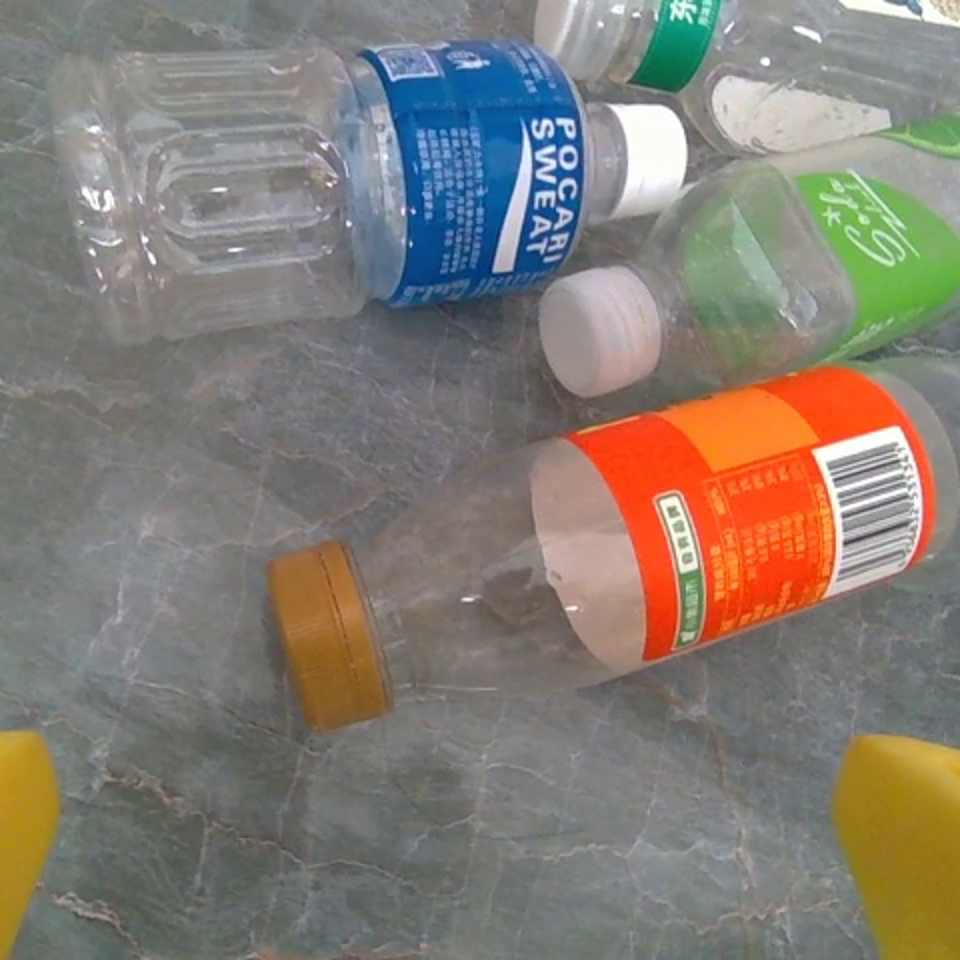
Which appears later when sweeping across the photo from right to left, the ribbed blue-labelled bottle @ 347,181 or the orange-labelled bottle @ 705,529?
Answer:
the ribbed blue-labelled bottle
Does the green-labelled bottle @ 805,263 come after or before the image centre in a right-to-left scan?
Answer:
before
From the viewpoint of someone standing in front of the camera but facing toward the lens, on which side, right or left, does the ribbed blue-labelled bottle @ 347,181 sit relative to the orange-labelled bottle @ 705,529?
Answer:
right
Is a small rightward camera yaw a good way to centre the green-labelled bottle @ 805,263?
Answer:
yes
